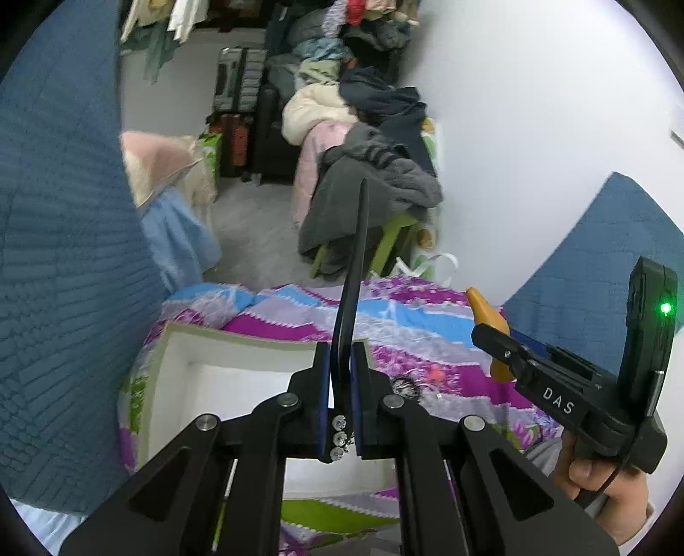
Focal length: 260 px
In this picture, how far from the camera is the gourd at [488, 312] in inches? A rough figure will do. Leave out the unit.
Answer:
7
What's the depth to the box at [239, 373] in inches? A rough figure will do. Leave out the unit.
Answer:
13
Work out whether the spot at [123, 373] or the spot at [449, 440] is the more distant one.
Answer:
spot at [123, 373]
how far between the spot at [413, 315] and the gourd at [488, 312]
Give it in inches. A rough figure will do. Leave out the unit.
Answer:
12
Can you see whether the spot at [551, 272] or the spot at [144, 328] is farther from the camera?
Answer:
spot at [551, 272]
